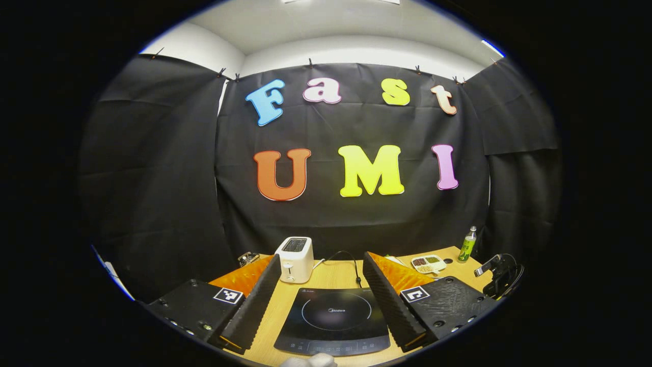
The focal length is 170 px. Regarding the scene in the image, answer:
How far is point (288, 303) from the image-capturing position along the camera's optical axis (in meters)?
0.395

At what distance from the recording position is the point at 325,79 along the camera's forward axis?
2.610 ft

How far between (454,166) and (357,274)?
848 millimetres

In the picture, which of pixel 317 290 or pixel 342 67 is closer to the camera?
pixel 317 290

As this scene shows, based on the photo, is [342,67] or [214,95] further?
[342,67]

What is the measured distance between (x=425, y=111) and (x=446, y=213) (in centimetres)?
69.3

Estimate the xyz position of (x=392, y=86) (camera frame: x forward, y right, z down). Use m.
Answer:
(0.770, 0.425, -0.704)

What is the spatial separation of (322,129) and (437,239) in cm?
96.9

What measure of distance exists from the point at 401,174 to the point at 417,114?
438 millimetres

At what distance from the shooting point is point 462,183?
2.377ft

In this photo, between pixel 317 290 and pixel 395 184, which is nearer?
pixel 317 290

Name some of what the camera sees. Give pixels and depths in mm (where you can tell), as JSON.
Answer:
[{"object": "white toaster", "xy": [295, 259], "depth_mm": 495}, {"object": "flat black induction cooktop", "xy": [333, 321]}]

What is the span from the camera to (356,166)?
0.800 meters

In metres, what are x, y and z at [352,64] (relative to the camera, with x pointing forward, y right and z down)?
(0.771, 0.184, -0.904)

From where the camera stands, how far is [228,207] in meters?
0.812

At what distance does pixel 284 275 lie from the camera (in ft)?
1.623

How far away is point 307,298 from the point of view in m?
0.383

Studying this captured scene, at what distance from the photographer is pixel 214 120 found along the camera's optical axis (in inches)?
28.91
